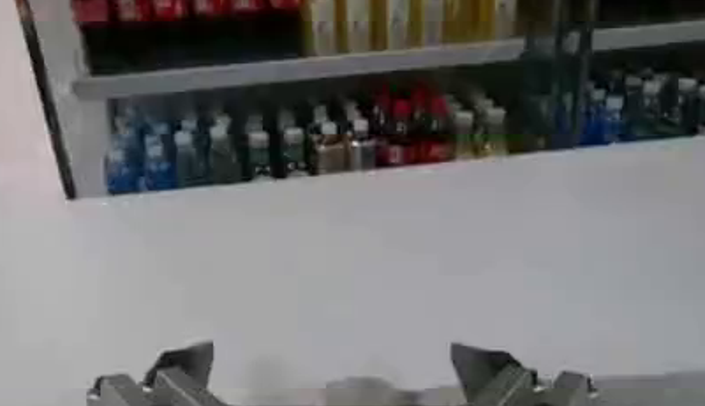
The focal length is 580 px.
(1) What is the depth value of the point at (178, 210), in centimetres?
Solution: 39.2 centimetres
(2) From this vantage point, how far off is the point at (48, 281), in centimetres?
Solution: 31.5 centimetres
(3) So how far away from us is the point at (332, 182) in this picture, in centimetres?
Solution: 42.7 centimetres
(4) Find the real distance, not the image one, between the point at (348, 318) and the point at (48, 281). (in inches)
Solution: 6.8 inches
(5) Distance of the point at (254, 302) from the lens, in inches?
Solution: 11.6 inches
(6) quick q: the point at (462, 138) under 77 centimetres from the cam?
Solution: no
